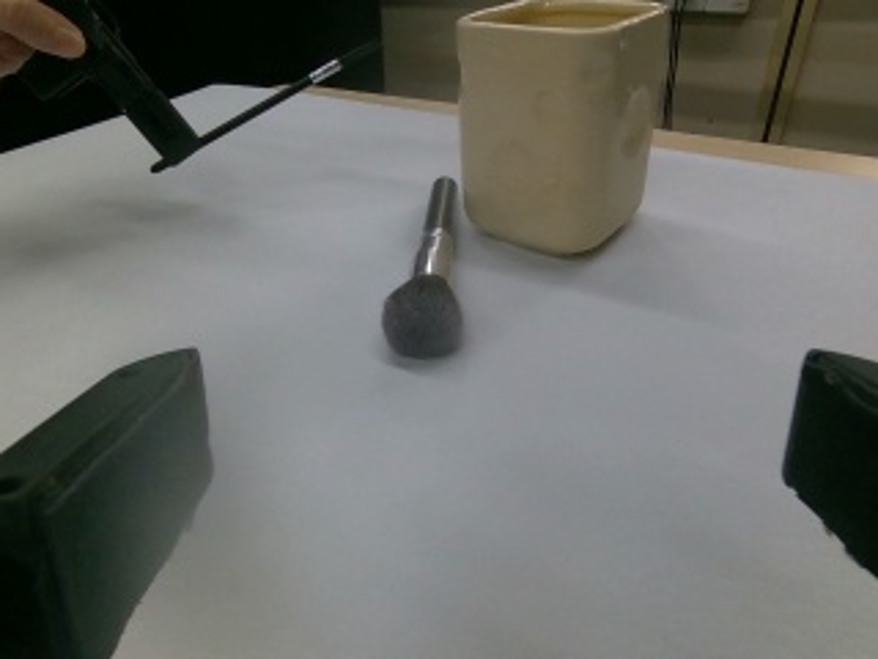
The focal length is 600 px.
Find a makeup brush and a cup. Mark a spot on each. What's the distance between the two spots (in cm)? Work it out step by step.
Makeup brush: at (426, 295), depth ≈ 24.3 cm
Cup: at (561, 116), depth ≈ 26.1 cm
Offset in the image plane ≈ 9.9 cm
Depth offset = 26.1 − 24.3 = 1.8 cm
Total distance = √(offset in the image plane² + depth offset²) = √(9.9² + 1.8²) = 10.1 cm
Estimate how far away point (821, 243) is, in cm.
30.6
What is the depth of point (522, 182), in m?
0.290
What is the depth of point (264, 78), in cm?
118.4
